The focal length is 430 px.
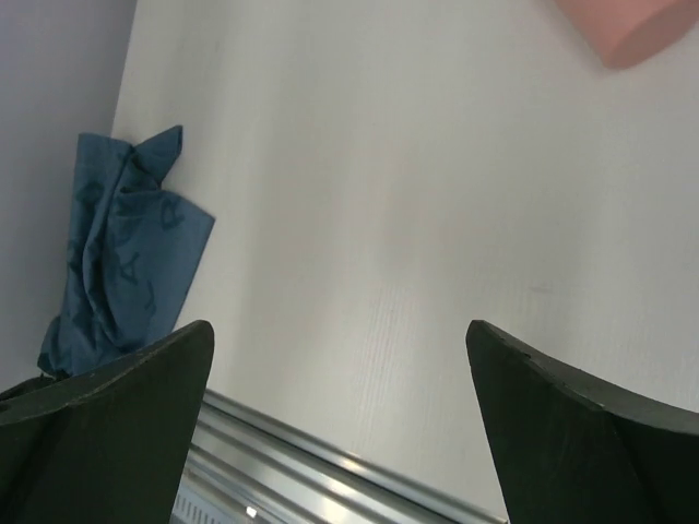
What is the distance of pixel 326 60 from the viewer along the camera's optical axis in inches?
18.27

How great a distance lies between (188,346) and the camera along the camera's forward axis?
0.409 feet

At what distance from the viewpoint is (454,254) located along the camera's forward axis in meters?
0.36

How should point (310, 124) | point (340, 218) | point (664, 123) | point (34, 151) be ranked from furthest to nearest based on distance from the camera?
point (34, 151), point (310, 124), point (340, 218), point (664, 123)

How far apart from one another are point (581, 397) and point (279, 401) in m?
0.40

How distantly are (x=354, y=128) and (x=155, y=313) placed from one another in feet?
1.22

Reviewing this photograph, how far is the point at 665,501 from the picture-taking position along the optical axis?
2.38 inches

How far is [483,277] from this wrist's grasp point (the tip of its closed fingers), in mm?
221

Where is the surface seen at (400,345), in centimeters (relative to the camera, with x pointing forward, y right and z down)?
(37.4, 4.4, 7.0)

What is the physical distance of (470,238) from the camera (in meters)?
0.35

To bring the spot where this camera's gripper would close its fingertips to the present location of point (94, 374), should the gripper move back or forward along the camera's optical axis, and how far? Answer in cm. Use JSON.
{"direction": "back", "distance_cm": 5.6}

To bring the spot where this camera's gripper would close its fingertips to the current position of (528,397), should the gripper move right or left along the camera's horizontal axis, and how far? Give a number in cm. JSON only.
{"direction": "right", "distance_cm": 4.6}

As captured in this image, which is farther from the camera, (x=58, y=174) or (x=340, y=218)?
(x=58, y=174)

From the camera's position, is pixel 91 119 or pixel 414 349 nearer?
pixel 414 349

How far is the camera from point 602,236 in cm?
29.7

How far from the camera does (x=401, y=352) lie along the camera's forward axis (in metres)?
0.37

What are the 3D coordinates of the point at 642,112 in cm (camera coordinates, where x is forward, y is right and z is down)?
(29.3, 20.3, -10.6)

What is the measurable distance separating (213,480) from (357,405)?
218 mm

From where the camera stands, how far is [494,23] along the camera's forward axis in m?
0.36

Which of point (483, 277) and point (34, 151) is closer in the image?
point (483, 277)

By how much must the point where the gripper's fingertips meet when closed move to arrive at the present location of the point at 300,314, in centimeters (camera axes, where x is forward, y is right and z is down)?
(29.1, -4.6, 3.0)

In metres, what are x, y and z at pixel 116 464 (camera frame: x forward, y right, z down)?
(0.086, -0.047, 0.040)

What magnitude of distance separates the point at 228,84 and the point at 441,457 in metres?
0.50

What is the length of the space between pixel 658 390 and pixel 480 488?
144 mm

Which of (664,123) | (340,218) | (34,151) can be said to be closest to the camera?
(664,123)

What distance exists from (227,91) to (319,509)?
500mm

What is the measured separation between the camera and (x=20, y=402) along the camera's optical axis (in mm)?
75
